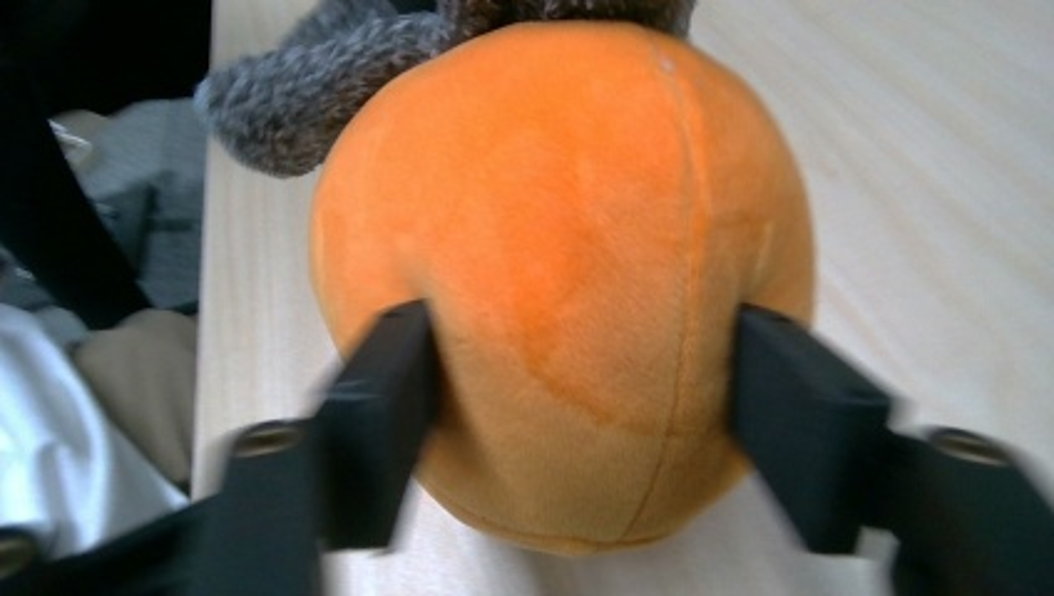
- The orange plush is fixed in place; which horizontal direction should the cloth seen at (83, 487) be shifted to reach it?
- Right.
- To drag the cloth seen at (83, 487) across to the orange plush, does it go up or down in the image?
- Up.
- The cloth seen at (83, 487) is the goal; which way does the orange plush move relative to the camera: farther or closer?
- Farther.
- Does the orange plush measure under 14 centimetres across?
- Yes.
